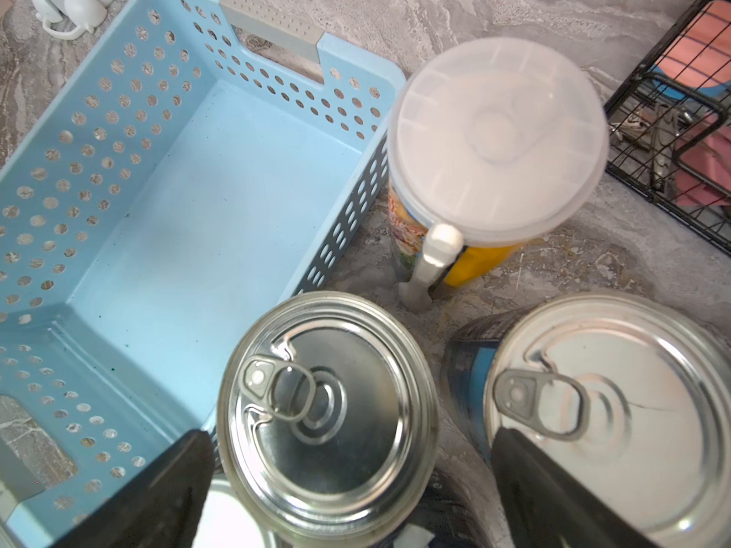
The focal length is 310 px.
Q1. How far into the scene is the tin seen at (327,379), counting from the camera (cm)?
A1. approx. 11.2 cm

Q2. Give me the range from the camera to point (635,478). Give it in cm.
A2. approx. 10.5 cm

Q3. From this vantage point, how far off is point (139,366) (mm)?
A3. approx. 242 mm

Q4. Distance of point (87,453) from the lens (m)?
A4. approx. 0.184 m

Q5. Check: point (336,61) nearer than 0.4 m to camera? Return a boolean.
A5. true

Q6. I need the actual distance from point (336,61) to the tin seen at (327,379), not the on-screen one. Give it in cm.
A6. approx. 17.6 cm

